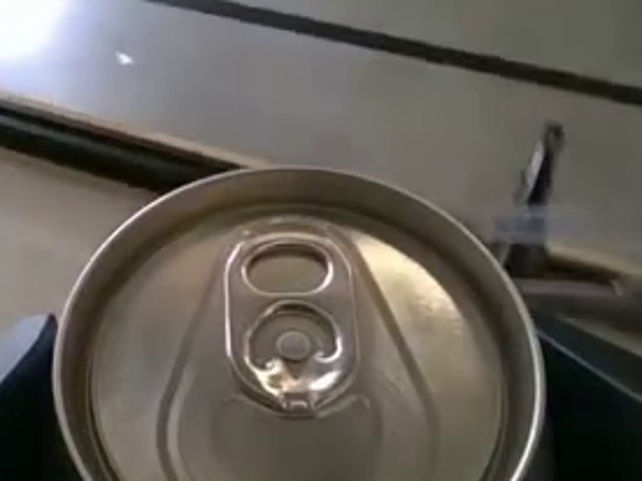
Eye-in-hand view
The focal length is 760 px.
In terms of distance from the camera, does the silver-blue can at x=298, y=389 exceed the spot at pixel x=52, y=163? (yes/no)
no
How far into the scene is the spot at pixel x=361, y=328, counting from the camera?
9.9 cm
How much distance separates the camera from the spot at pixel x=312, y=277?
10.3 cm
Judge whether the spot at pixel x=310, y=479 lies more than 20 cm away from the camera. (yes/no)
no
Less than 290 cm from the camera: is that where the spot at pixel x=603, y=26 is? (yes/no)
yes
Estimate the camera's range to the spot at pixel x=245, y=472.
8.7 cm
